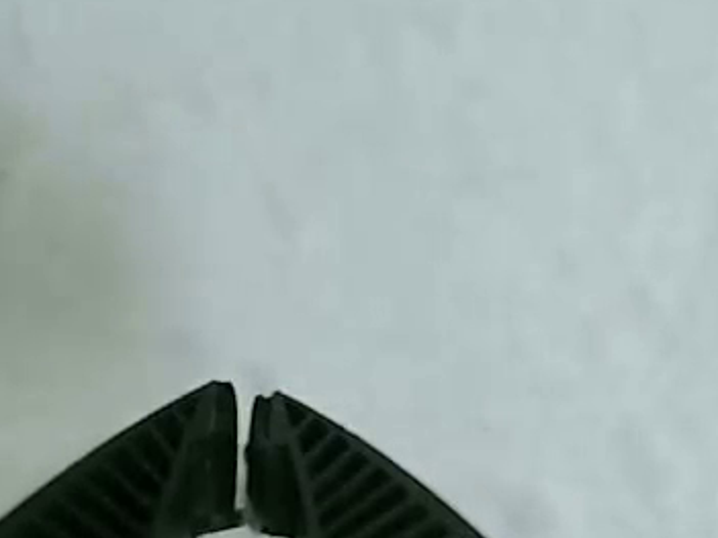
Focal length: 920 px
For this image, determine the depth of the spot at pixel (590, 530). No need to be exact.
around 7in

does the spot at pixel (545, 520) exceed 8.8in in distance from the camera
(Y/N)
N

What is the depth value of the spot at pixel (23, 404)? No need to be exact.
around 6in

What distance separates the spot at pixel (575, 25) from the camera? No need to be exact.
around 7in

What is the true 3D distance from the spot at pixel (23, 404) to the spot at pixel (592, 99)? No need to be exact.
around 5in

Any idea how far the spot at pixel (590, 530) is from the spot at pixel (575, 25)? No need to be exact.
around 4in

What's the range from the camera to the spot at pixel (592, 99)? No need to be exact.
around 7in

Next, the distance between the spot at pixel (682, 303) and the spot at pixel (706, 178). No need to be exact.
around 1in

